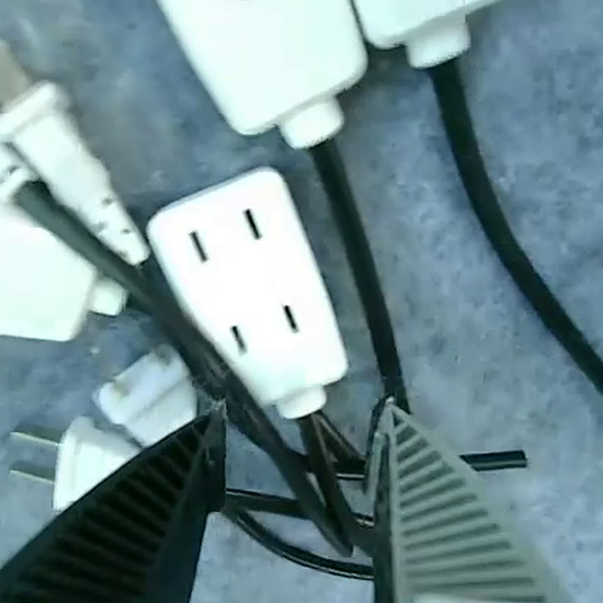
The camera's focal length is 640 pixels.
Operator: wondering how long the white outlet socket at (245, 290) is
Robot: 4.8 centimeters
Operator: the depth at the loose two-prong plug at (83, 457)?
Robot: 16.9 centimeters
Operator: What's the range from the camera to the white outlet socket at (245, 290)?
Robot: 13.2 centimeters
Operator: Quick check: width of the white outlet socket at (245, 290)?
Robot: 2.8 centimeters
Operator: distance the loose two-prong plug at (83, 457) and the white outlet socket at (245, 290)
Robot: 7.0 centimeters
